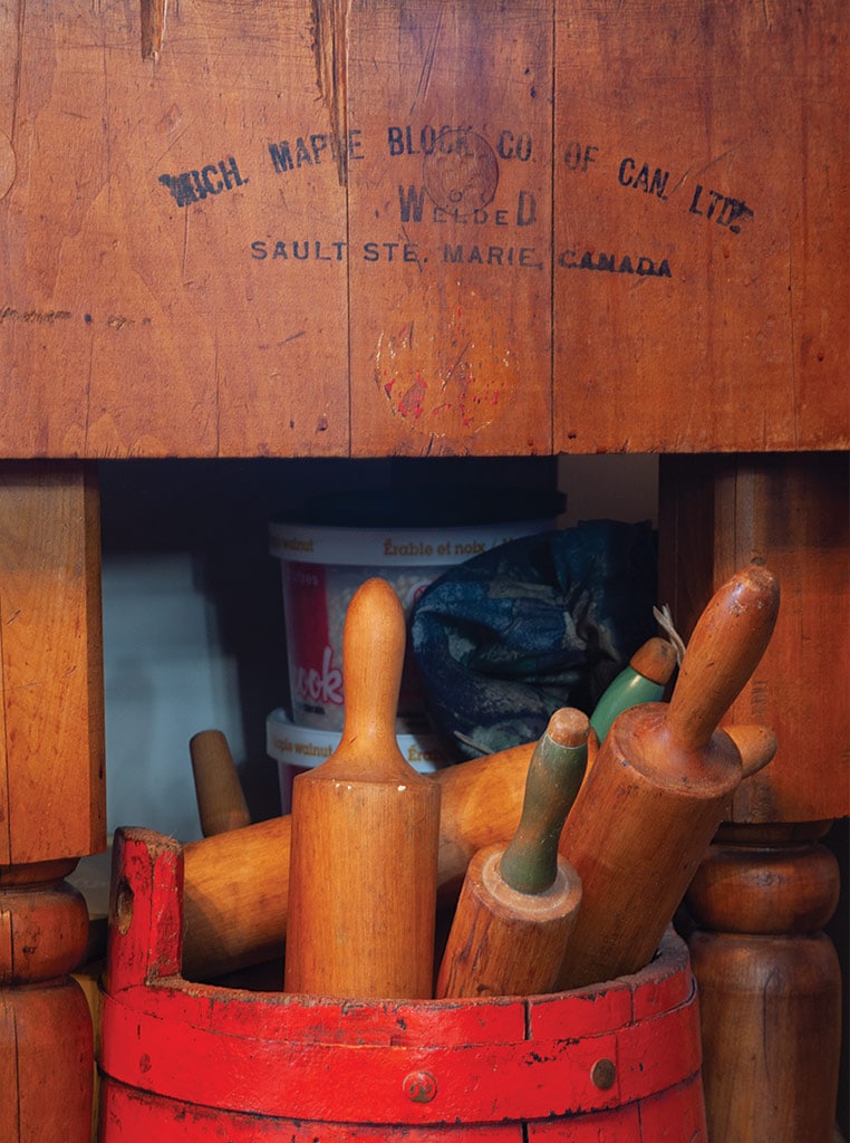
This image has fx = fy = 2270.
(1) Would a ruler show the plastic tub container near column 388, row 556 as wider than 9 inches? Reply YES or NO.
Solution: NO
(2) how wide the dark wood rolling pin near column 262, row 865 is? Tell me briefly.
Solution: Best guess: 2.6 inches.
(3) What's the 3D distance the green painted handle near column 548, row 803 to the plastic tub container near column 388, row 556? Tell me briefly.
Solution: About 14.1 inches.
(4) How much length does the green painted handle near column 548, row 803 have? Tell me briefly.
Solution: Roughly 3.2 inches.
